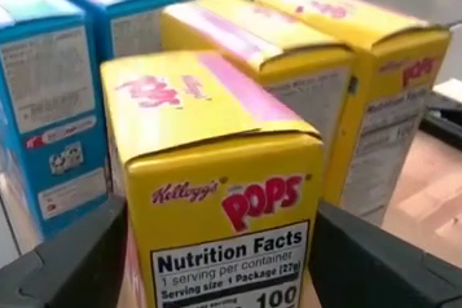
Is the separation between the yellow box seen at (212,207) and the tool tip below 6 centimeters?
Yep.
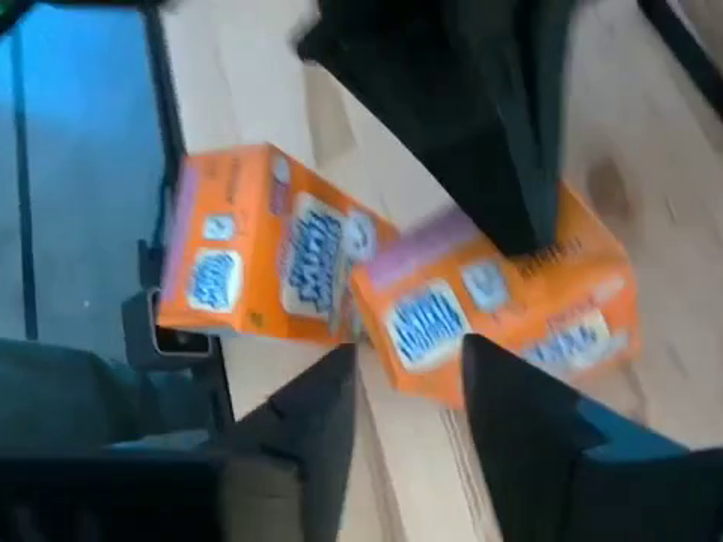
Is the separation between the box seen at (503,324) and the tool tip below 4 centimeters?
Yep.
